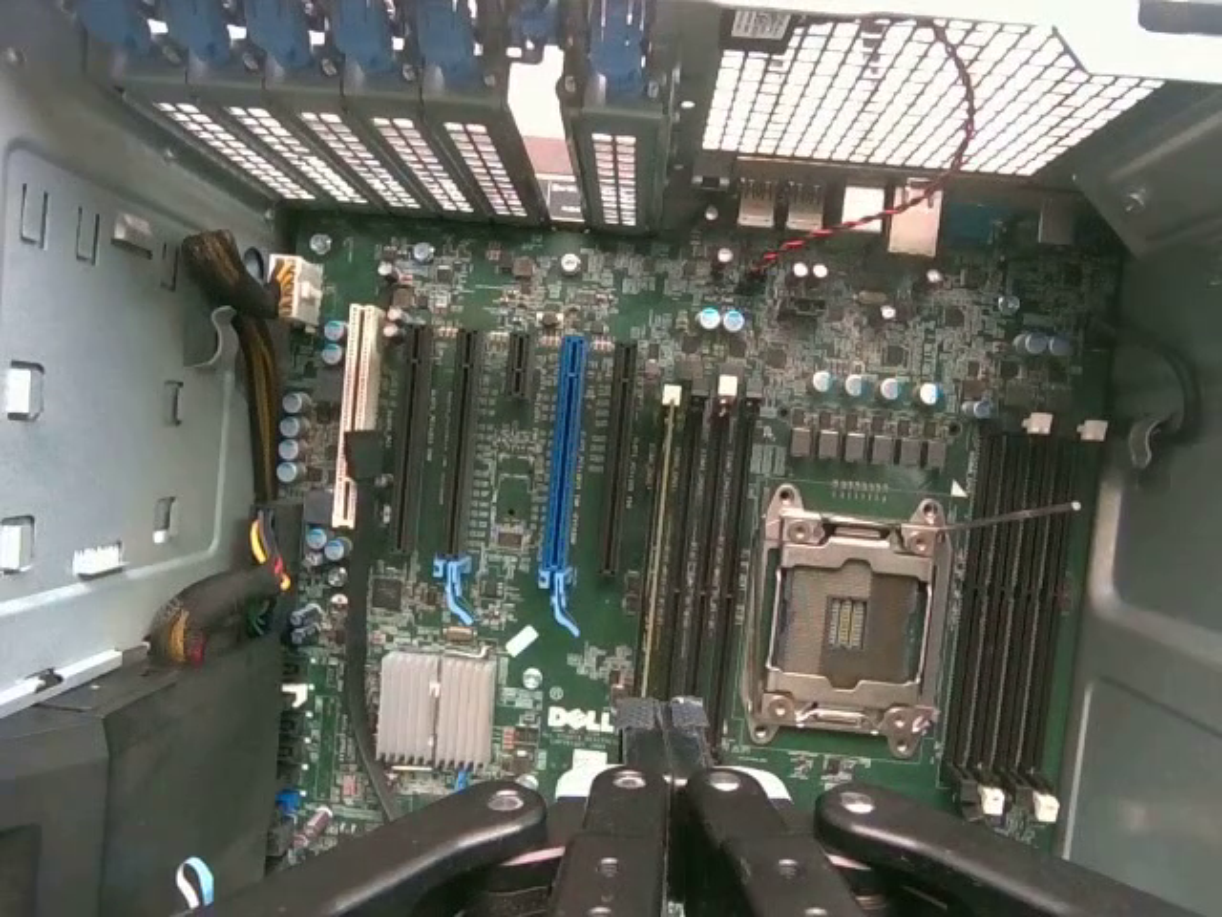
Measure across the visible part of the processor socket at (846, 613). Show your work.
Actual span: about 8.4 cm
Edges: (835, 731), (856, 518)
Apparent span = sqrt((856 - 835)^2 + (731 - 518)^2) = 214 px
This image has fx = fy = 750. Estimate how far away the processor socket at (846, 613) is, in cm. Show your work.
Distance = focal length * actual span / apparent span = 750 * 8.4 / 214 = 29.4 cm
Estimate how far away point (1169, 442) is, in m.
0.260
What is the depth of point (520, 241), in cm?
29.7
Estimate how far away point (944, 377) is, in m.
0.292
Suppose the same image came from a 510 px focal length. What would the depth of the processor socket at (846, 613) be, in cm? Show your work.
Distance = focal length * actual span / apparent span = 510 * 8.4 / 214 = 20.0 cm
